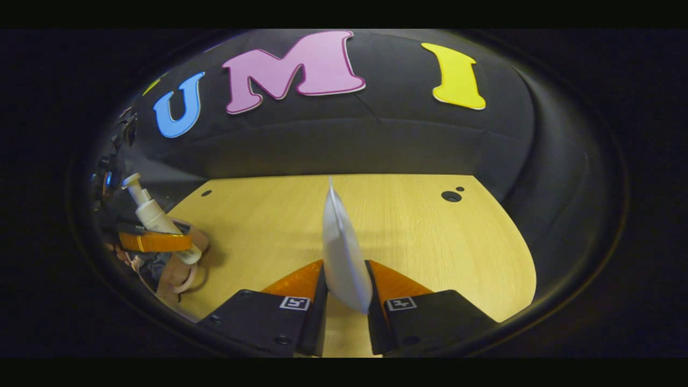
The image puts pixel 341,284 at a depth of ten centimetres.
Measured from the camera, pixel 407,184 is forty-two centimetres away.
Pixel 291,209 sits thirty-seven centimetres from the camera.
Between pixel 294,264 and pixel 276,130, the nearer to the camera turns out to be pixel 294,264.
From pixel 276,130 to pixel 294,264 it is forty centimetres.
